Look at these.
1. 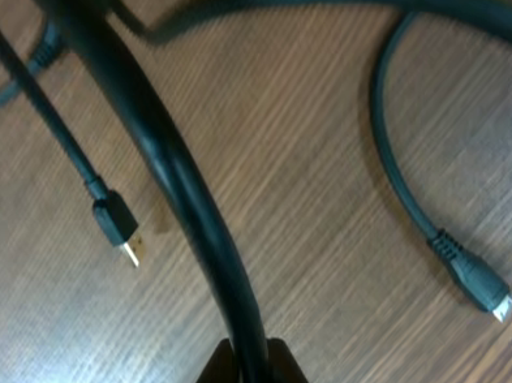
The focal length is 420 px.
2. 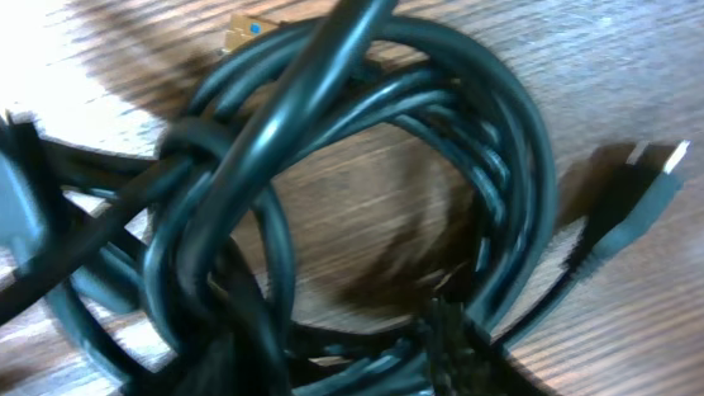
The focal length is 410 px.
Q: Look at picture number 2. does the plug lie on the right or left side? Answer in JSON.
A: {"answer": "right"}
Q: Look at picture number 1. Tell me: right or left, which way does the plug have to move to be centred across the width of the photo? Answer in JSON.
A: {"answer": "left"}
